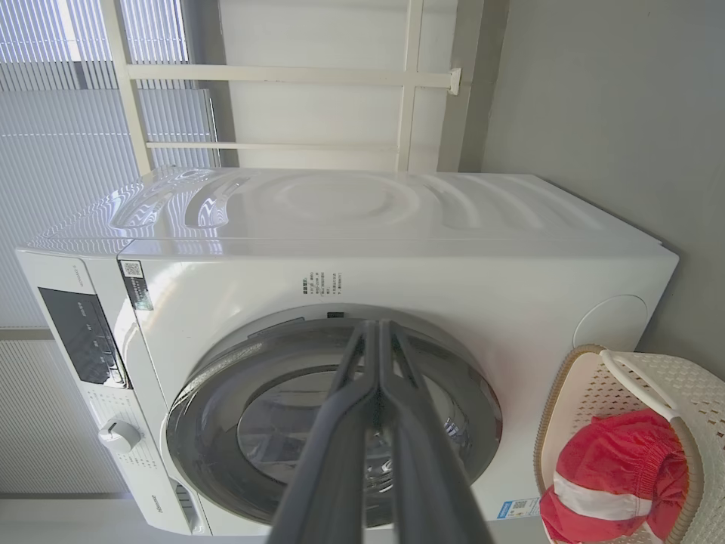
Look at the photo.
Question: I want to know how far pixel <467, 32> is from pixel <154, 385>. Give it in cm.
Answer: Approximately 105.9cm.

Question: What's the distance from my viewpoint to pixel <306, 23>? Give it in cm.
Answer: Around 98.9cm.

Question: What is the distance between the camera and pixel <493, 191>? Give it in cm.
Answer: About 62.9cm from the camera.

Question: How much further from the camera does pixel <467, 32> appear to be than pixel <565, 184>? Give it in cm.
Answer: My estimate is 27.6cm.

Question: If I'm looking through this camera, how far away is pixel <712, 112>? Give it in cm.
Answer: Approximately 39.9cm.

Question: What's the additional depth of pixel <103, 496> compared with pixel <154, 385>? Give it in cm.
Answer: Depth difference is 136.4cm.

Question: Q: distance between pixel <103, 496> and pixel <306, 23>? Give it in cm.
Answer: They're about 233.7cm apart.

